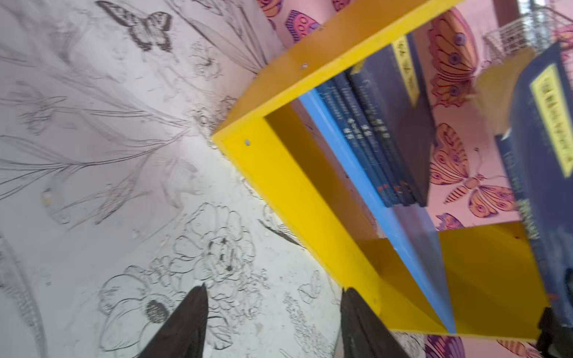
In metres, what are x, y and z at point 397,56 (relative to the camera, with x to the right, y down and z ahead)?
(0.126, -0.132, 0.284)

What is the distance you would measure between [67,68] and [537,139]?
0.39m

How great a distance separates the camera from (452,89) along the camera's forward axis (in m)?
0.56

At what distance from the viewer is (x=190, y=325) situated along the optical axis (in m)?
0.08

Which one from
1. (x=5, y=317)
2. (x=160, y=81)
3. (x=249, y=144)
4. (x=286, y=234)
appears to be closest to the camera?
(x=5, y=317)

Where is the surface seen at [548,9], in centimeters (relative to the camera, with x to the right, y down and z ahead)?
(42.9, -26.2, 41.5)

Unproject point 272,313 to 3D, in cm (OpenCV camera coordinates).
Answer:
(-2.0, 15.9, 32.7)

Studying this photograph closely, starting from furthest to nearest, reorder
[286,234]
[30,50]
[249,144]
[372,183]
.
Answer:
[286,234]
[249,144]
[372,183]
[30,50]

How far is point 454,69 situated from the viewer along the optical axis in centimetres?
53.8

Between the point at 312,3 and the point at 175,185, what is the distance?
470 millimetres

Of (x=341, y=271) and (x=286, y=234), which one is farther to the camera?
(x=341, y=271)

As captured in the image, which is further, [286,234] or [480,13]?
[480,13]

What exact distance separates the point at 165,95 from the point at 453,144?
68.2 centimetres

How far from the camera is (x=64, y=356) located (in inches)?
6.58

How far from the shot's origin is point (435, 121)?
2.048 ft

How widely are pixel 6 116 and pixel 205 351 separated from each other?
246mm

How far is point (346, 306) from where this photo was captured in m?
0.09

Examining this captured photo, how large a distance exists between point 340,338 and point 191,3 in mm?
542

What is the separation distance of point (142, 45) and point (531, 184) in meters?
0.38

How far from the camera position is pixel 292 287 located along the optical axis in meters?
0.37

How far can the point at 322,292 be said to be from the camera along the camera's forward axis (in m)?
0.43

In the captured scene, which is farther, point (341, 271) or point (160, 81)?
point (341, 271)

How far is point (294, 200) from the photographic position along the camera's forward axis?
408 mm
